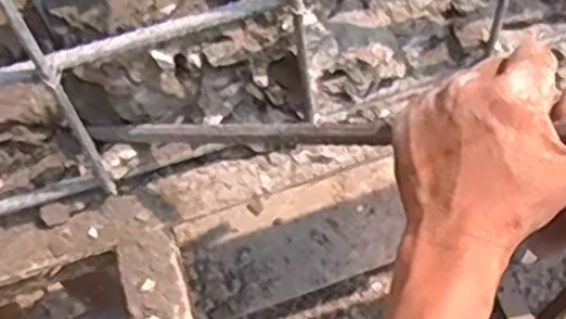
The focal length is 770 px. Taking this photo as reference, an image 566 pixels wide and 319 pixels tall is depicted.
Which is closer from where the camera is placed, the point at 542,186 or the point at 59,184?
the point at 542,186

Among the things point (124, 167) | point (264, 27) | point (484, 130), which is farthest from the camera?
point (124, 167)

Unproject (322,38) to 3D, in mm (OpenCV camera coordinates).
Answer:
(30, -90, 575)

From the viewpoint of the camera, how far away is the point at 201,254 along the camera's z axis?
5.845 ft

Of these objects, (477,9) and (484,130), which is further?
(477,9)

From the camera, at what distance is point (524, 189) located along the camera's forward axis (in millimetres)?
382

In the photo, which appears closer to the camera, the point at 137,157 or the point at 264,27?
the point at 264,27

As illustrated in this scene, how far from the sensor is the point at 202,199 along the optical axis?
65.7 centimetres

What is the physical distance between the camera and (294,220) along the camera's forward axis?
5.890ft

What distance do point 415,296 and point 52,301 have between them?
1.47 metres

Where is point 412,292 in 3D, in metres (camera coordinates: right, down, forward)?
(0.066, 0.067, 0.385)

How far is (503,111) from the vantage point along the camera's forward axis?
14.80 inches

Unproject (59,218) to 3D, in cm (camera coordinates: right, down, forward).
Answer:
(-18.6, 5.0, 65.1)

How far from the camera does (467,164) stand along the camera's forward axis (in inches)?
15.24

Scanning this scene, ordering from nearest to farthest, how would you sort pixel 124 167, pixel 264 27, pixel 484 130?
pixel 484 130, pixel 264 27, pixel 124 167

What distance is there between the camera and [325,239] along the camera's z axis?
1775mm

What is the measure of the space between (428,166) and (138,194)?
1.064 feet

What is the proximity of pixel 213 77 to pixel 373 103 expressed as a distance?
144 mm

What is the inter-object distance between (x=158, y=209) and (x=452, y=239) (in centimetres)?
33.0

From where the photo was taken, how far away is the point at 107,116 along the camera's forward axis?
0.62m

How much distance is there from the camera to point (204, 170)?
25.96 inches

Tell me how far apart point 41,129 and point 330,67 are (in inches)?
9.81

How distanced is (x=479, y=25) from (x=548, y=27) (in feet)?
0.24
